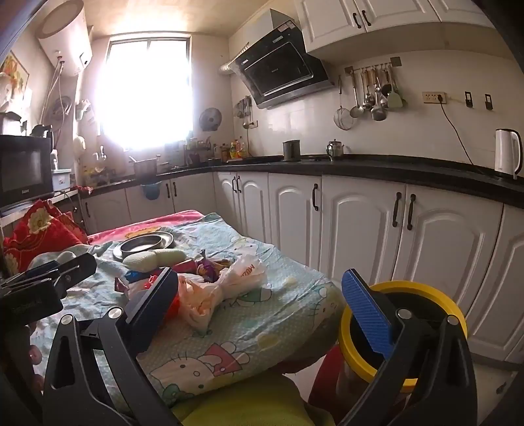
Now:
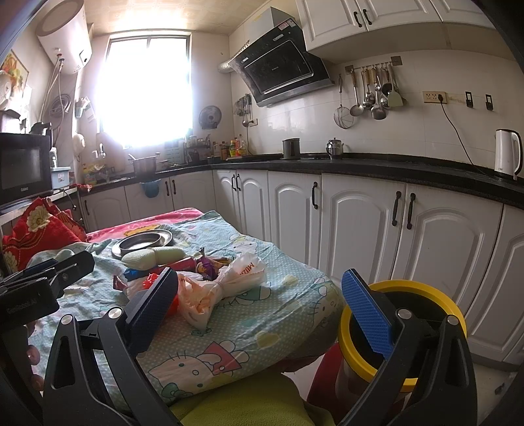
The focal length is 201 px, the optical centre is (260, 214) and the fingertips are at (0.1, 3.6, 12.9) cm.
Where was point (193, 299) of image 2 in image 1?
[194, 301]
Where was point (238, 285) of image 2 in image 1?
[238, 287]
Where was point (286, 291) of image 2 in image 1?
[287, 293]
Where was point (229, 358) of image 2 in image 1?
[230, 359]
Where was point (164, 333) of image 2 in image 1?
[165, 335]
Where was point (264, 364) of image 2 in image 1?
[264, 366]
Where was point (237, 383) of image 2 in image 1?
[237, 384]
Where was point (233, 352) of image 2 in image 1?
[233, 353]
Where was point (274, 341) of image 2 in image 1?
[274, 343]
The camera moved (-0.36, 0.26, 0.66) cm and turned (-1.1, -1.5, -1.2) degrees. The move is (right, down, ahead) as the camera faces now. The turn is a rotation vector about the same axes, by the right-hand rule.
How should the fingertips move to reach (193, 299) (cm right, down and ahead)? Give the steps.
In image 1: (194, 301)
Lens distortion: too large to triangulate
Estimated depth ≈ 25.1 cm
Right of the camera ≈ -9.2 cm
Down from the camera ≈ 11.8 cm
From the fingertips = (right, down, depth) - fingertips = (-9.2, 11.8, 25.1) - (0.1, 3.6, 12.9) = (-9.3, 8.2, 12.2) cm
Between the fingers? no
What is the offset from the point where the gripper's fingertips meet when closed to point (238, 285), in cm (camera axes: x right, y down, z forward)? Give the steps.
In image 1: (238, 287)
Lens distortion: small
With the camera's turn undone = (238, 287) rotated by (1.1, 1.5, 1.2) degrees = (242, 282)
Parallax in x = 242 - 238 = 4 px, too small to triangulate
Estimated depth ≈ 31.3 cm
Right of the camera ≈ -3.6 cm
Down from the camera ≈ 11.6 cm
From the fingertips = (right, down, depth) - fingertips = (-3.6, 11.6, 31.3) - (0.1, 3.6, 12.9) = (-3.7, 8.0, 18.4) cm
Between the fingers? no
